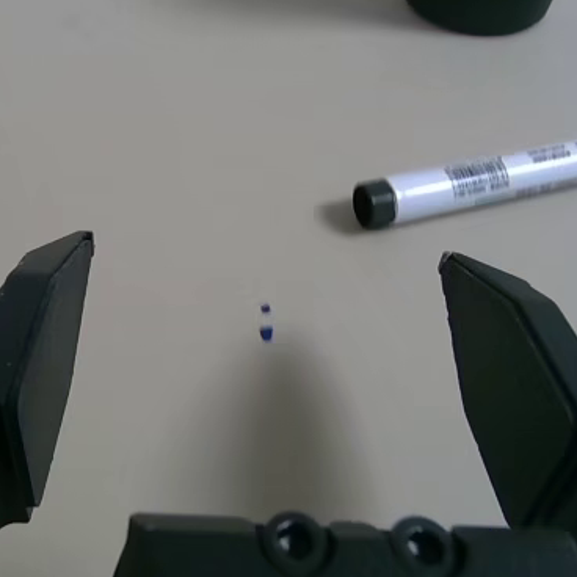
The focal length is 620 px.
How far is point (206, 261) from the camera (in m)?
0.198
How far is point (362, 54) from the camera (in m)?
0.256
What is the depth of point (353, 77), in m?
0.247
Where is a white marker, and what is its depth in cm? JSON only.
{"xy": [403, 198], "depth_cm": 18.7}
